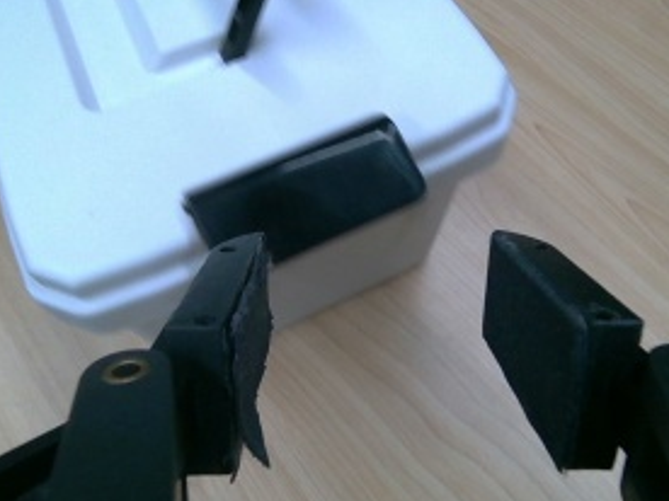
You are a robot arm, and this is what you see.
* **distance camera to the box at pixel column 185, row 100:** 18.1 cm
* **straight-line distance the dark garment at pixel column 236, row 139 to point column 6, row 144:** can't see any dark garment
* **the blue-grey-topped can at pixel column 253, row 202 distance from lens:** not visible
